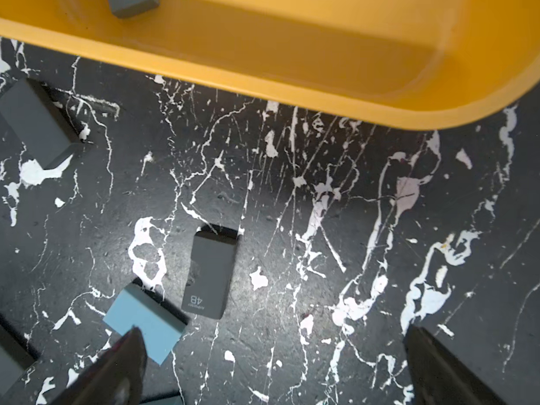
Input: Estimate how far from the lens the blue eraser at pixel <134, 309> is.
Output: 17.4 cm.
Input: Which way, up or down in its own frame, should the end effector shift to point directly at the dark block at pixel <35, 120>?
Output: Up.
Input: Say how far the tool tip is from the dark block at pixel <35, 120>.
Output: 17.6 cm.
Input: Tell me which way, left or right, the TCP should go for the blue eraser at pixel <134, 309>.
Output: Left.
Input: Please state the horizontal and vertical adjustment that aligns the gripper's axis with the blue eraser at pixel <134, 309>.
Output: Left by 8.7 cm and down by 5.6 cm.
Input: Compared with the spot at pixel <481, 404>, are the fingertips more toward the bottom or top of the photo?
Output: Top.
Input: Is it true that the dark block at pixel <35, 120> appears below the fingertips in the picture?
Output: No.
